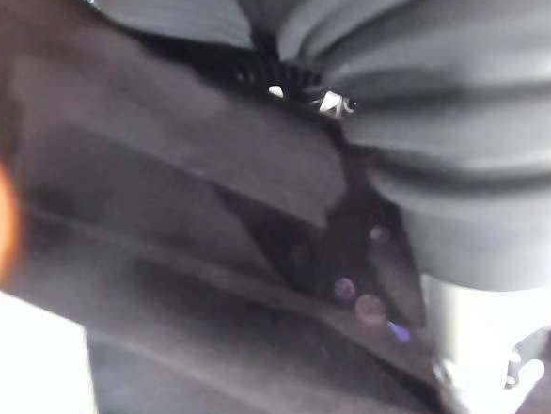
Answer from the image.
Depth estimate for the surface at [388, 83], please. 6.9 centimetres
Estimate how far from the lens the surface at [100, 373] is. 11.5 centimetres
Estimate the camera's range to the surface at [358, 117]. 7.8 centimetres
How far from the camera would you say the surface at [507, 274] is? 7.3 centimetres
